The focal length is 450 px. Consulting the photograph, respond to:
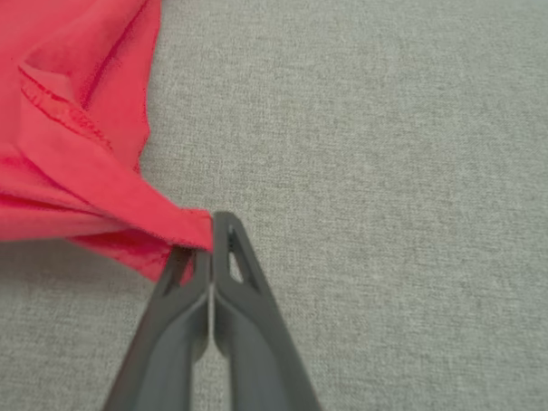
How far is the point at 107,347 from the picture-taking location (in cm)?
14.7

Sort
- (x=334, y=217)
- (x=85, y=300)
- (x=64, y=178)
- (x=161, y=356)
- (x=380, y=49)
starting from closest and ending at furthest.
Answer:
(x=161, y=356), (x=64, y=178), (x=85, y=300), (x=334, y=217), (x=380, y=49)

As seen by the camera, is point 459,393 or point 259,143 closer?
point 459,393

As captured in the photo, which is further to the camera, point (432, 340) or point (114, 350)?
point (432, 340)

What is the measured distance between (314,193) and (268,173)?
2.1 centimetres

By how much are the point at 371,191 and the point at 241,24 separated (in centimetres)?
12.4

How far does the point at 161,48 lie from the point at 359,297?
6.17 inches

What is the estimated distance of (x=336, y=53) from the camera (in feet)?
0.82

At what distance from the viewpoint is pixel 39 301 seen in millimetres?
149

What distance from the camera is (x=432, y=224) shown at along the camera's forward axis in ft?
0.65

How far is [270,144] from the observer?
205 millimetres

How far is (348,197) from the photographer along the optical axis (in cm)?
19.8

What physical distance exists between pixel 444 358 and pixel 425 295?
0.02 m

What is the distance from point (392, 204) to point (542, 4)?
0.718 feet

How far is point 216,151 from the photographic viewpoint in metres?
0.20

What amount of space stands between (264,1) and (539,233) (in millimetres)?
188

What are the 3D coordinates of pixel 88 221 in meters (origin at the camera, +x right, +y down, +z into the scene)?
(-0.056, 0.005, 0.130)

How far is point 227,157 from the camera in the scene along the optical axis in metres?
0.20

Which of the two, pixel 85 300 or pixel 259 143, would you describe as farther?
pixel 259 143

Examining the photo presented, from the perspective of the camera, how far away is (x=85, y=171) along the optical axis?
13.2 centimetres

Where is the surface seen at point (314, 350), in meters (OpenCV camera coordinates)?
(0.014, 0.051, 0.162)

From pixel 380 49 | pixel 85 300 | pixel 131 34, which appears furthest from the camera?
pixel 380 49

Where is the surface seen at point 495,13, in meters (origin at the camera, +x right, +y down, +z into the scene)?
(0.138, -0.122, 0.302)
